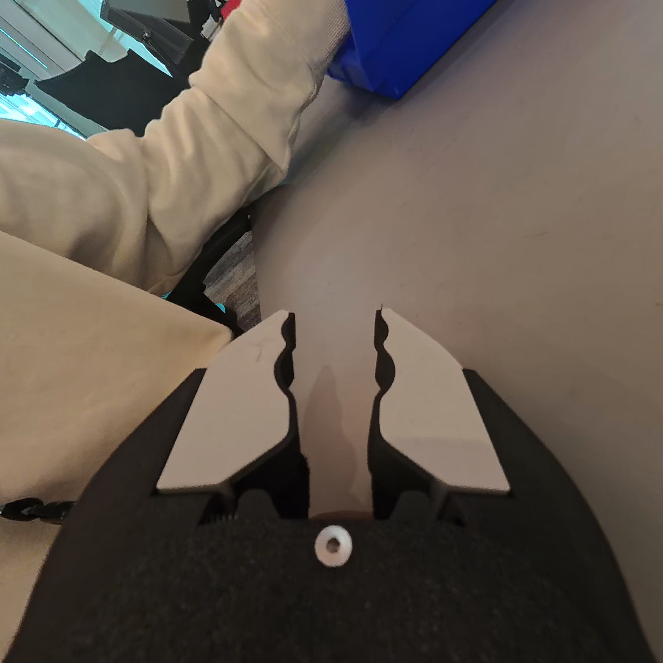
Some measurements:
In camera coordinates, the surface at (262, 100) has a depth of 30.4 cm.
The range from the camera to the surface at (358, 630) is 4.0 cm.
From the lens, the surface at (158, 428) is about 7.4 cm away.
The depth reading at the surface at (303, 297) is 25.7 cm.
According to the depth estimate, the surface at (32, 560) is 18.4 cm from the camera.
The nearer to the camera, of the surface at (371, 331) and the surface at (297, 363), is the surface at (371, 331).
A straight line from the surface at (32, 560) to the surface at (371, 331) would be 24.8 cm long.
